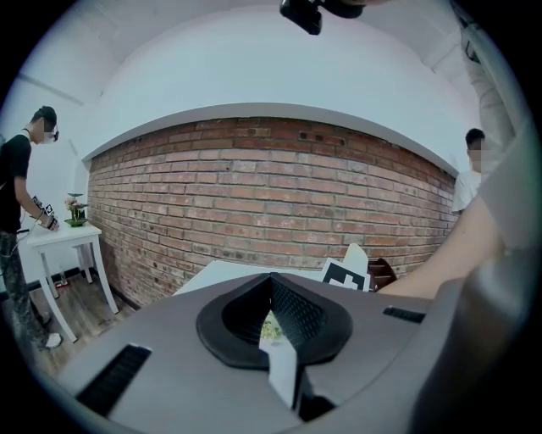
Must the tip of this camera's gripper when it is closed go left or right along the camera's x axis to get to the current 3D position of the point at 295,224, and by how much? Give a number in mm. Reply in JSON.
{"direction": "right", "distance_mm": 108}

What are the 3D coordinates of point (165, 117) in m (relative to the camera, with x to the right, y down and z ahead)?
(-0.508, -0.475, 0.427)

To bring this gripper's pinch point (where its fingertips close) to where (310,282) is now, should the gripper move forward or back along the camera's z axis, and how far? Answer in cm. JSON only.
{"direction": "back", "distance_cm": 2.9}

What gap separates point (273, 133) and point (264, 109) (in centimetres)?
11.8

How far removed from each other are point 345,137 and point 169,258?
1.14 m

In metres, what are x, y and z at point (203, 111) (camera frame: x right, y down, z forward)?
(-0.291, -0.457, 0.437)

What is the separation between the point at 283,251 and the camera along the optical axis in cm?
56.2

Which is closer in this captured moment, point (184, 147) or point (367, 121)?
point (367, 121)

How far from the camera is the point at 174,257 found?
23.62 inches

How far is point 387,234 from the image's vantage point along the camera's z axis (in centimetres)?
53.0

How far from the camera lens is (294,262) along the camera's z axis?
56.2cm

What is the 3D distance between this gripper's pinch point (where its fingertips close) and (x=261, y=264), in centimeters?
49.8

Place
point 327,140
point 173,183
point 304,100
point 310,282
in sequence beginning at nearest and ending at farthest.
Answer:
1. point 310,282
2. point 304,100
3. point 327,140
4. point 173,183

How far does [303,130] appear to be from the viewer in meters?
0.53

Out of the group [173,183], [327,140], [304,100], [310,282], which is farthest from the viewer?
[173,183]

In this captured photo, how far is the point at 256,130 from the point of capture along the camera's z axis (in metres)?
0.54

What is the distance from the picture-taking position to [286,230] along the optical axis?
0.56m

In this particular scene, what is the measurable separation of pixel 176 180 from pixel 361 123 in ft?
3.04

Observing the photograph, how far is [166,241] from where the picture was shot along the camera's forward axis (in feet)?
1.96

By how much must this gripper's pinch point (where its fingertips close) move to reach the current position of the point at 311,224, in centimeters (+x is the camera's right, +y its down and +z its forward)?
(17.7, -1.0, 44.0)

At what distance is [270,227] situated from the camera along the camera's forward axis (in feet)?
1.84

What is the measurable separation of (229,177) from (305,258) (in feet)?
1.68

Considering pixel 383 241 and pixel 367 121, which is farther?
pixel 383 241

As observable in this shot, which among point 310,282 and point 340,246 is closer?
point 310,282

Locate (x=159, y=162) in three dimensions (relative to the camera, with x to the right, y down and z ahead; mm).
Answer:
(-643, -306, 580)

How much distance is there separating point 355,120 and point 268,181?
467 millimetres

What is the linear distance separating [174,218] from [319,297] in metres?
0.75
